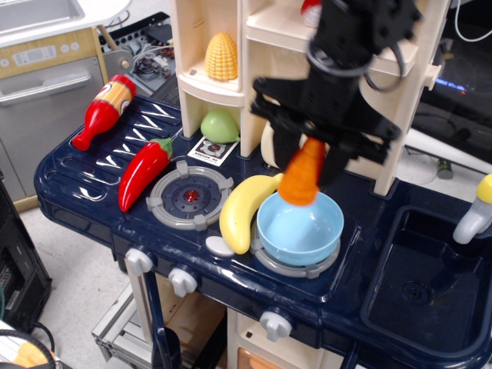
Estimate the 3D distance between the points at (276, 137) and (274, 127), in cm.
0.9
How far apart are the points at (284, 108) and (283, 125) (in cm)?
1.2
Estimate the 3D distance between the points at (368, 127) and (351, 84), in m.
0.037
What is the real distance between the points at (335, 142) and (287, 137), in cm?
3.4
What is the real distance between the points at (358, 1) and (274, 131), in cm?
10.9
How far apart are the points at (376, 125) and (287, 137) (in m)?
0.061
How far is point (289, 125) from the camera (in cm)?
32.1
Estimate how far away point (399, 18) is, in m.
0.246
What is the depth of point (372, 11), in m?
0.232
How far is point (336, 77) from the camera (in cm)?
27.7
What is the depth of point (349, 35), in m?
0.249
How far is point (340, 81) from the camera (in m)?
0.277
